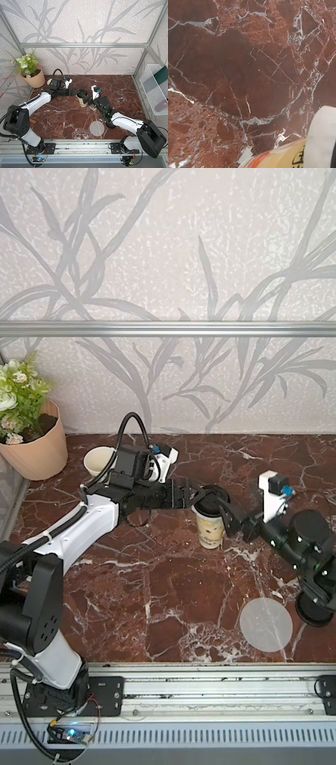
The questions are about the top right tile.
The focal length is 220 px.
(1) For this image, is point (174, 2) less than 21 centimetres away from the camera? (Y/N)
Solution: N.
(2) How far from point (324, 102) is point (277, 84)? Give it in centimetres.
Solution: ~8.5 centimetres.
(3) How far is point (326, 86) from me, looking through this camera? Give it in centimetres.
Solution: ~34.3 centimetres.
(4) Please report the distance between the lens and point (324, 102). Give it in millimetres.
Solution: ~331 millimetres.
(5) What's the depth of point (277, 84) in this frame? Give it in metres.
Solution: ~0.303 metres.
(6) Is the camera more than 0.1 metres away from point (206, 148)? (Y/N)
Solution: Y.
